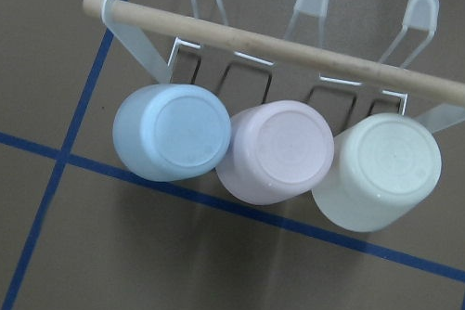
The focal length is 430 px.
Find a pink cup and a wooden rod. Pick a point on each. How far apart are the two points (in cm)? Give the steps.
Pink cup: pixel (278, 156), depth ≈ 25.2 cm
Wooden rod: pixel (437, 89), depth ≈ 24.1 cm
Offset in the image plane ≈ 9.6 cm
Depth offset = 25.2 - 24.1 = 1.1 cm
Straight-line distance = √(offset in the image plane² + depth offset²) = √(9.6² + 1.1²) = 9.7 cm
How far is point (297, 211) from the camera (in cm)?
40.2
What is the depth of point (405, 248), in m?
0.395
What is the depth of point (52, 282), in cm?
39.4
